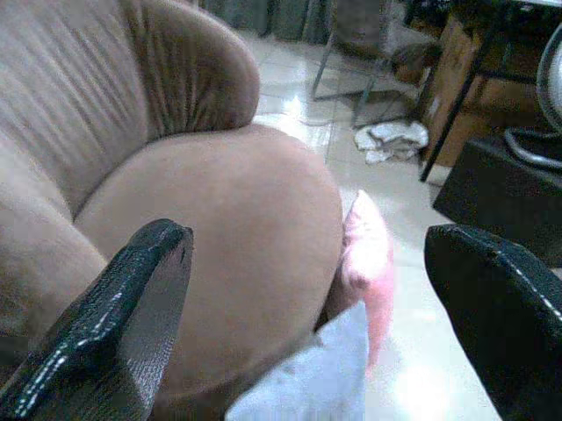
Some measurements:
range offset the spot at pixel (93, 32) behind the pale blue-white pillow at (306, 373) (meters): 0.196
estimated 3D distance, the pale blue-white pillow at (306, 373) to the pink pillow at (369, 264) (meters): 0.236
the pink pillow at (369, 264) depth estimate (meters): 0.641
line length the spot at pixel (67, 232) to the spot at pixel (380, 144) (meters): 1.383
